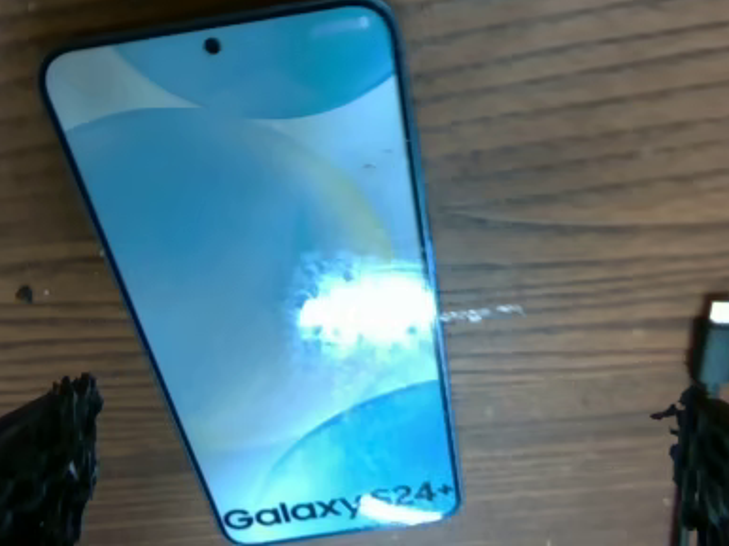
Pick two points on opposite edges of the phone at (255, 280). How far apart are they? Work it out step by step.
Actual size ≈ 6.9 cm
Opposite edges: (127, 301), (429, 252)
Size in pixels = √((429 - 127)² + (301 - 252)²) = 306 px
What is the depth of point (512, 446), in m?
0.19
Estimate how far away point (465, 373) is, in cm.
17.6
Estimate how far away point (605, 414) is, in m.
0.19
